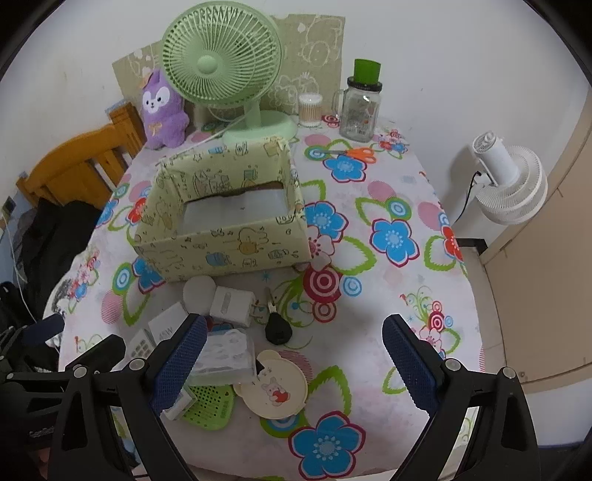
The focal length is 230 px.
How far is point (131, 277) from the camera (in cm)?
30.0
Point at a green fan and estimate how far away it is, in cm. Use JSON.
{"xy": [222, 67], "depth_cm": 24.5}
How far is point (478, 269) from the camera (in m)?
1.064
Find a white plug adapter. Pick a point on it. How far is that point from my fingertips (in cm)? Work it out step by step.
Where the fingertips would meet: pixel (296, 316), depth: about 12.9 cm
White plug adapter: pixel (231, 305), depth: about 25.3 cm
Ahead = object depth - fingertip depth = 25.3 - 12.9 = 12.4 cm
Right of the fingertips: about -7.4 cm
Down from the fingertips: about 2.4 cm
Straight-line distance = sqrt(ahead^2 + right^2 + down^2) = sqrt(12.4^2 + (-7.4)^2 + 2.4^2) = 14.6 cm
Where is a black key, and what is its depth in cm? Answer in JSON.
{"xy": [278, 329], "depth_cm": 25.7}
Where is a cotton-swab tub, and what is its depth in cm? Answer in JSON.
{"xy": [310, 110], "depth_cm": 44.7}
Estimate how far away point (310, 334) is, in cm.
25.8
